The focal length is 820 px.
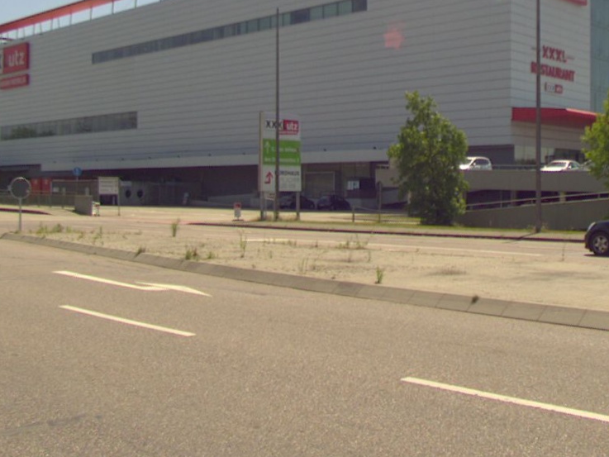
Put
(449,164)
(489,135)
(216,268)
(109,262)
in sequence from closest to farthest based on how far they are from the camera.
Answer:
(216,268)
(109,262)
(449,164)
(489,135)

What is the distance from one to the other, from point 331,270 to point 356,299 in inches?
93.1

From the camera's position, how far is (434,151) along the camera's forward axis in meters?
41.4

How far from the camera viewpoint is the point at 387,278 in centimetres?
1205

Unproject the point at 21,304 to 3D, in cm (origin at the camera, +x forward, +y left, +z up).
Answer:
(1092, 361, -93)

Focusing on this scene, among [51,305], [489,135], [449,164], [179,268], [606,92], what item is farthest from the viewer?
[489,135]

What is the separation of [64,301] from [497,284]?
5.83 metres

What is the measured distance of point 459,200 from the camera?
40809mm

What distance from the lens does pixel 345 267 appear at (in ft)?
46.0

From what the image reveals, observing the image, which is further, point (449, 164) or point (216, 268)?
point (449, 164)

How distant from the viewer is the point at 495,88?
246 ft

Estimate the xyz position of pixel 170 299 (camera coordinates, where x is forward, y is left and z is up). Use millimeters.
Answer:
(11394, 1787, -919)

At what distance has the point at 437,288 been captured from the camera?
34.8 ft

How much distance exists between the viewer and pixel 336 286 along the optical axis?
38.4 feet

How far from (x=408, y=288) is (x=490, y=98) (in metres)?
67.5

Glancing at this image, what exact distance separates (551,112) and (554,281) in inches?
2473

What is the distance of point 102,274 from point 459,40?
67.8 metres

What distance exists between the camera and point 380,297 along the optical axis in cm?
1092

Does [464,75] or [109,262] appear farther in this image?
[464,75]

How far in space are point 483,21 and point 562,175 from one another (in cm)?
2965

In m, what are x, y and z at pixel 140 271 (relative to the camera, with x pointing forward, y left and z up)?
(15.51, 2.99, -0.76)

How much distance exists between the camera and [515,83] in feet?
244

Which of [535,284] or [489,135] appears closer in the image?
[535,284]
